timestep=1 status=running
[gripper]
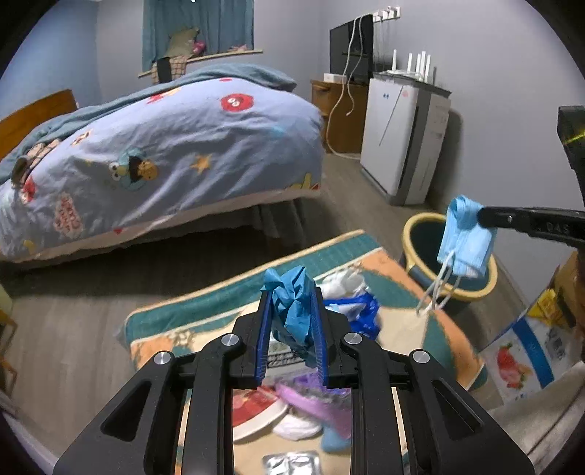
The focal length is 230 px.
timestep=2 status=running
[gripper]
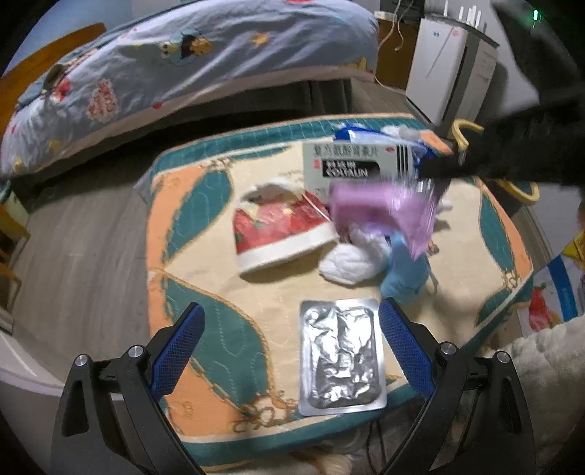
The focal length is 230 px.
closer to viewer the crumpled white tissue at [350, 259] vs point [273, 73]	the crumpled white tissue at [350, 259]
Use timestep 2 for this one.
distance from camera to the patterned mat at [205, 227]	232 mm
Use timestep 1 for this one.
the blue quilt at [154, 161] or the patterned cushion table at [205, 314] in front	the patterned cushion table
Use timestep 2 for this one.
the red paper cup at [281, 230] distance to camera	204 mm
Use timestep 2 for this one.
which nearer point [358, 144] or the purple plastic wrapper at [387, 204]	the purple plastic wrapper at [387, 204]
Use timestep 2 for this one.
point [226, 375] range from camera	152 mm
